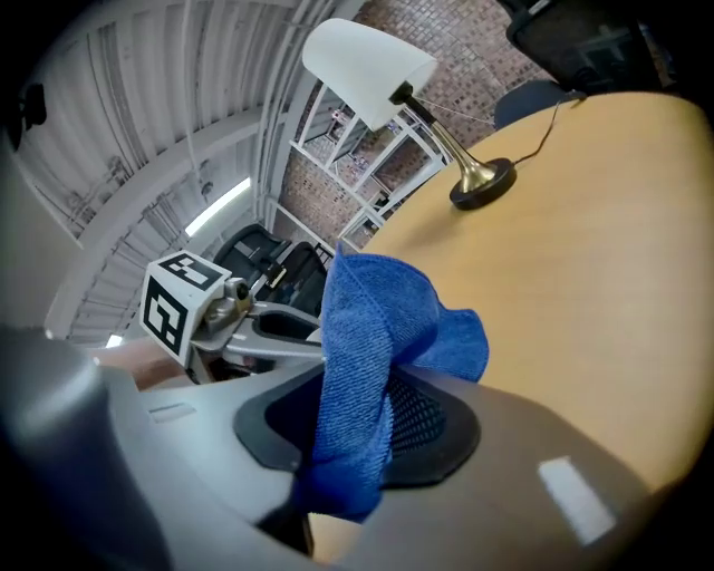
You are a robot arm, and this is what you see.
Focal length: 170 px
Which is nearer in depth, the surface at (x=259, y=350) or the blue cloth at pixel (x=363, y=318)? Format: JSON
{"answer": "blue cloth at pixel (x=363, y=318)"}
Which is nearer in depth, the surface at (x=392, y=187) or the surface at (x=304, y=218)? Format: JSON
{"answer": "surface at (x=392, y=187)"}
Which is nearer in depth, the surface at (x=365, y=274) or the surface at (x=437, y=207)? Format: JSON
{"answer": "surface at (x=365, y=274)"}
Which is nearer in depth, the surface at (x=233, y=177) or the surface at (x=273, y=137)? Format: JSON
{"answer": "surface at (x=273, y=137)"}
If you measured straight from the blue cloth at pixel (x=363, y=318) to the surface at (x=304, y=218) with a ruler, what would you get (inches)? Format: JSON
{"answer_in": 158.4}
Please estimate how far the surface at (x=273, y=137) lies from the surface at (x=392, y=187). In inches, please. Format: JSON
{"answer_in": 78.5}
